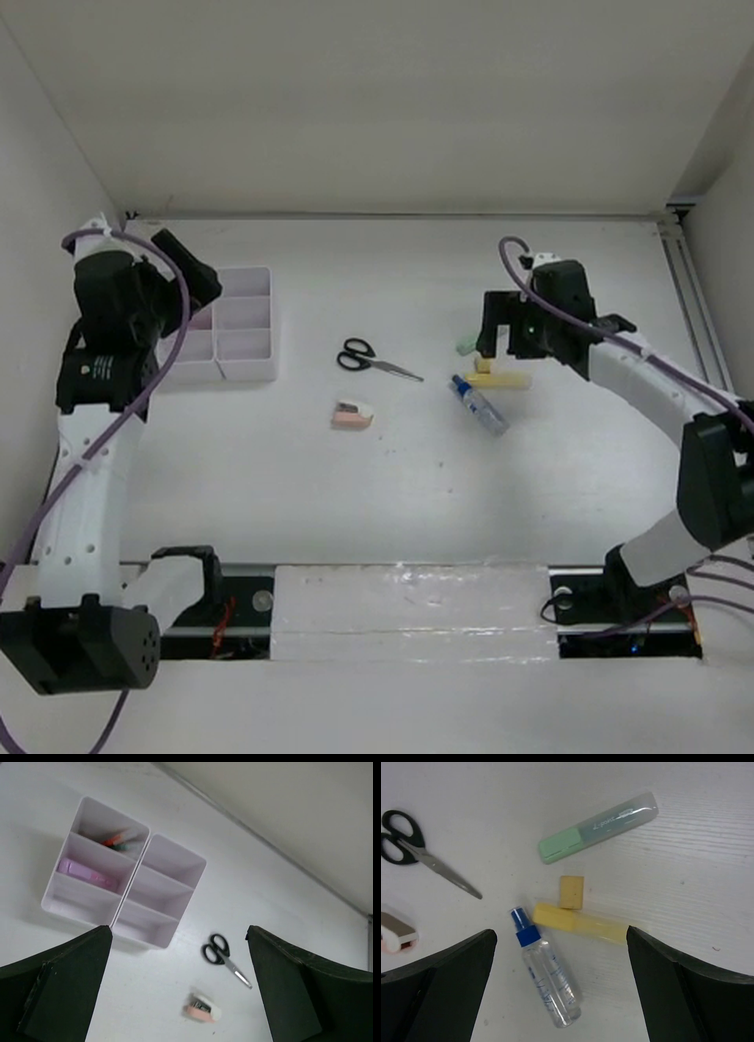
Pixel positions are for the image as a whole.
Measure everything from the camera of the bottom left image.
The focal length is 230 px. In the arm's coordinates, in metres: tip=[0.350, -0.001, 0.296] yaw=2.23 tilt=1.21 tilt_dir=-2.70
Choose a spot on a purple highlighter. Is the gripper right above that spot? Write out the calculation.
Purple highlighter: at (87, 874)
Where the gripper would land: (106, 953)
Offset right in the image ≈ -0.047 m
Offset up in the image ≈ 0.107 m
Image right, in the arm's axes = (cos(yaw), sin(yaw)) = (cos(2.23), sin(2.23)) = (-0.612, 0.790)
Image up, in the arm's axes = (-sin(yaw), cos(yaw)) = (-0.790, -0.612)
Move = offset right * image right + offset up * image up = -0.047 * (-0.612, 0.790) + 0.107 * (-0.790, -0.612) = (-0.056, -0.103) m
New position = tip + move = (0.350, -0.001) + (-0.056, -0.103) = (0.294, -0.104) m
Distance to move = sqrt((-0.056)^2 + (-0.103)^2) = 0.117 m
Lined up (within 0.02 m)? 0.117 >= 0.02, so no
